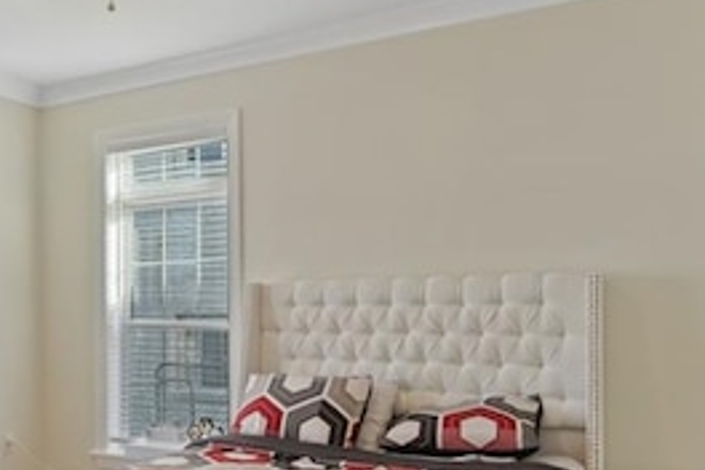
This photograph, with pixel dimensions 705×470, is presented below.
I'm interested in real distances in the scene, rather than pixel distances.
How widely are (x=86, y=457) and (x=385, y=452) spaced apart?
2.41 m

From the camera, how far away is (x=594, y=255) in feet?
12.7

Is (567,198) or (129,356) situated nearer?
(567,198)

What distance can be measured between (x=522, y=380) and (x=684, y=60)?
5.06 ft

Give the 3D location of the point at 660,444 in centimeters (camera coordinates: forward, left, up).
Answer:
(369, -131, -94)

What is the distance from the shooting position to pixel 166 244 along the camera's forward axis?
4902 millimetres

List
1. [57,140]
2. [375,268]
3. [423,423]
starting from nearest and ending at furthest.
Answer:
[423,423] → [375,268] → [57,140]

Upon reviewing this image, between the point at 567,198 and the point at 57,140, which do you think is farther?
the point at 57,140

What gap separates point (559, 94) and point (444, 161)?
1.93 ft

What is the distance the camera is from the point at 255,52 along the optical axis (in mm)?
4630

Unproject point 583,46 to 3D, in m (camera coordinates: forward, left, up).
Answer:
(3.99, -1.01, 0.84)

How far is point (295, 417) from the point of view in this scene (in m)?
3.62

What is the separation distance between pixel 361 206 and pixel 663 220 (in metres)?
1.41

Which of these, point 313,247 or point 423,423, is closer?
point 423,423

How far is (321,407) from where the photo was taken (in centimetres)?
363

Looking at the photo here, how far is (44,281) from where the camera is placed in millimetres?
5125

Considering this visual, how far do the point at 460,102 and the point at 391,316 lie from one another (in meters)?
1.12

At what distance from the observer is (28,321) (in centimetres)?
499

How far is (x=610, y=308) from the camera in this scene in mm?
3820

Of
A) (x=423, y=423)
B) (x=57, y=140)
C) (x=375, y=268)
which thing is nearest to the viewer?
(x=423, y=423)

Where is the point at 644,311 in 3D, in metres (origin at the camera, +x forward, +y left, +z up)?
(3.78, -1.25, -0.36)

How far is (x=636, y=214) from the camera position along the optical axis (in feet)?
12.6

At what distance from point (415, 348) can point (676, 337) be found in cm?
111
